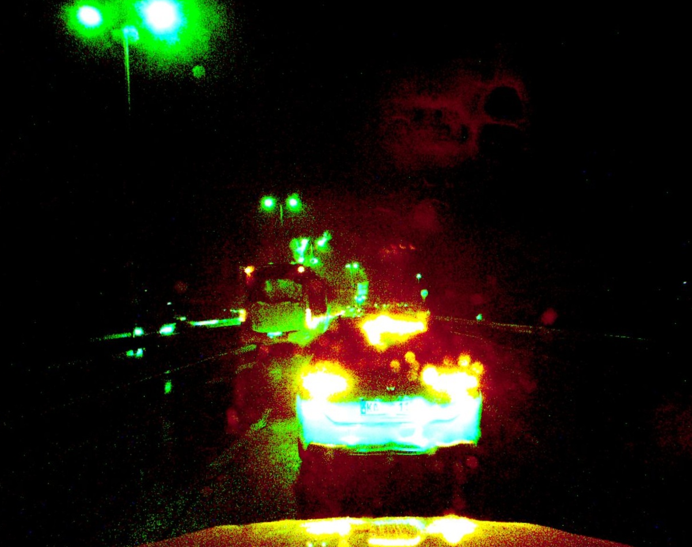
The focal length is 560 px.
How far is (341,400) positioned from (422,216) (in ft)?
5.69

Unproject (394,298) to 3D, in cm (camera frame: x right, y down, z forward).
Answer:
(42, 22, 486)

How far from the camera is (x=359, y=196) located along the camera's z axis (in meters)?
4.80

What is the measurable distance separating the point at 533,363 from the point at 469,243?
35.9 meters

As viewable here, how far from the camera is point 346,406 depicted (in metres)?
4.74

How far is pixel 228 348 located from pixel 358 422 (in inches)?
709

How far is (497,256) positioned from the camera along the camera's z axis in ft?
124

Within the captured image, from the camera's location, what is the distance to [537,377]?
1166cm

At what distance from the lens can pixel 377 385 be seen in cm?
472

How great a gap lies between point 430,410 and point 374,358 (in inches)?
25.2

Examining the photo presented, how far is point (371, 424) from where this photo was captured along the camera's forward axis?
15.4ft

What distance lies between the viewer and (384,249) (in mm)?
4815

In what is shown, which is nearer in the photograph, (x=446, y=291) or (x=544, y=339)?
(x=544, y=339)

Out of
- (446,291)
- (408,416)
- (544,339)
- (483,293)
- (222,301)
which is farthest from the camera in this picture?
(446,291)

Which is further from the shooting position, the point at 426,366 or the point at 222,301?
the point at 222,301

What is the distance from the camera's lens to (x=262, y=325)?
18864mm

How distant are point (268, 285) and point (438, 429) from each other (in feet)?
48.3

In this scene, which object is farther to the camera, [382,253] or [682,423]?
[682,423]

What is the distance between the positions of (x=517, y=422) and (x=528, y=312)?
96.6ft

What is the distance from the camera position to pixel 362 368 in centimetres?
477

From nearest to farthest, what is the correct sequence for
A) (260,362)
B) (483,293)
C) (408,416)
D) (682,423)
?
(408,416) < (682,423) < (260,362) < (483,293)

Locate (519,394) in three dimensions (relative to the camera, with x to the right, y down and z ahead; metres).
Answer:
(2.99, 2.05, 9.44)

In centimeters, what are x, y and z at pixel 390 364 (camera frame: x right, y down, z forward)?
(39, 77, 476)
